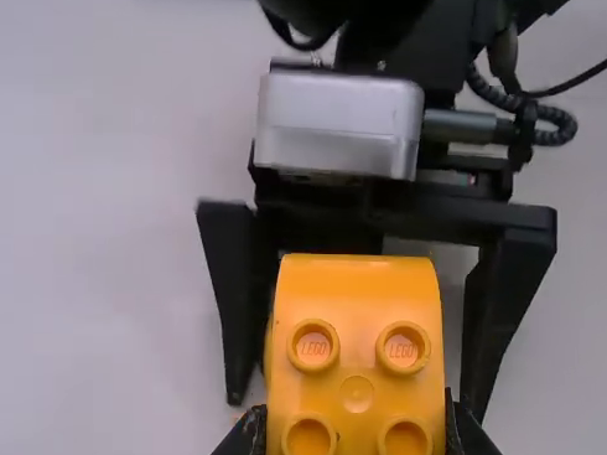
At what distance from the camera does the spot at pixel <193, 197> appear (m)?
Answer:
Around 0.276 metres.
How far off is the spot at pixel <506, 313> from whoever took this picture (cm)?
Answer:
It's 16.3 centimetres away.
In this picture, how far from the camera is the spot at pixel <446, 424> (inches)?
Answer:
It's 3.2 inches away.
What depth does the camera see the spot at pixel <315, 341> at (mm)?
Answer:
It's about 88 millimetres away.
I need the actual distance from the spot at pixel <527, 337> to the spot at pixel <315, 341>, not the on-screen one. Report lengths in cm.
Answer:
~16.1 centimetres
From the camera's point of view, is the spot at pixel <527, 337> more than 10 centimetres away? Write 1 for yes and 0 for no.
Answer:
1
